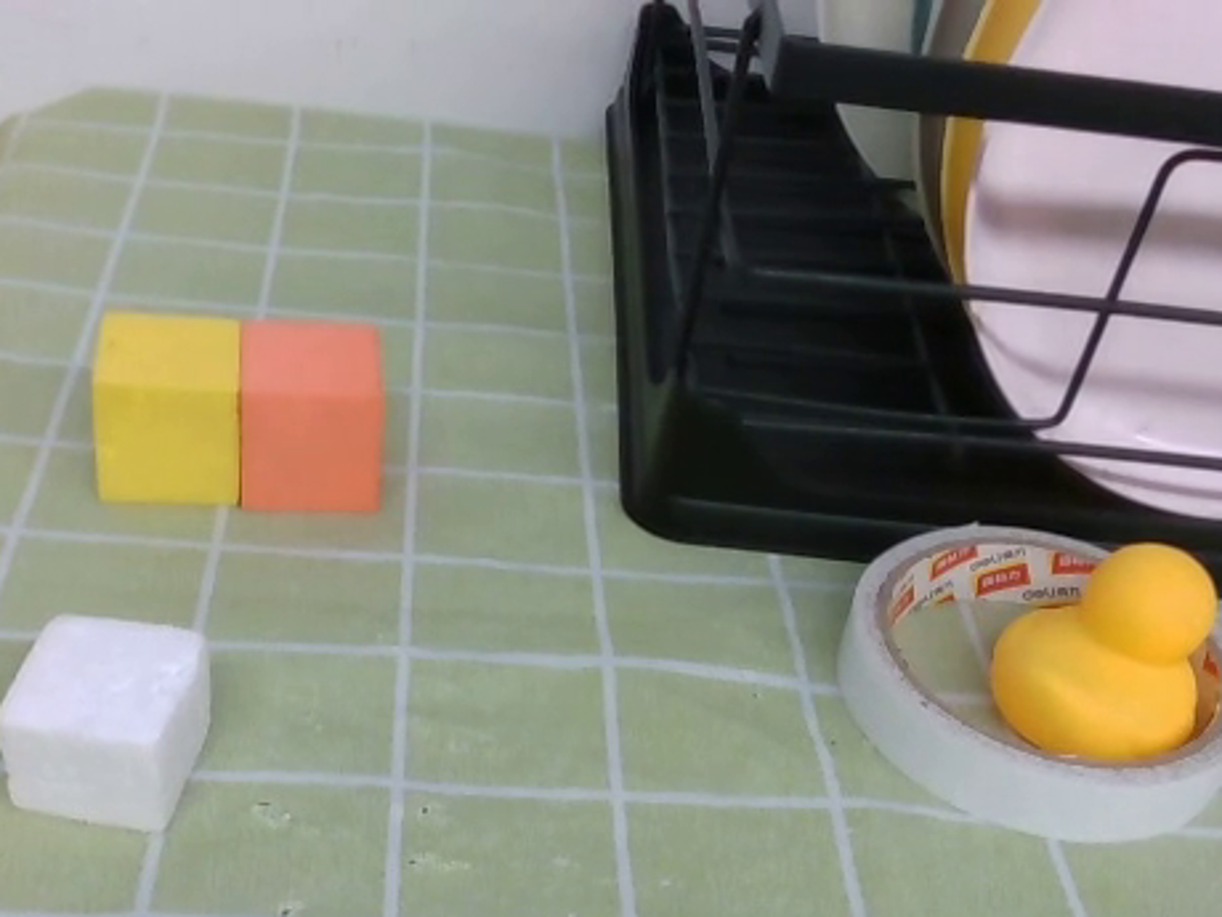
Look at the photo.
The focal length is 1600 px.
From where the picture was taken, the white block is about 29.1 cm away.
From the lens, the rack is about 37.9 cm away.
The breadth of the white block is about 3.9 cm.
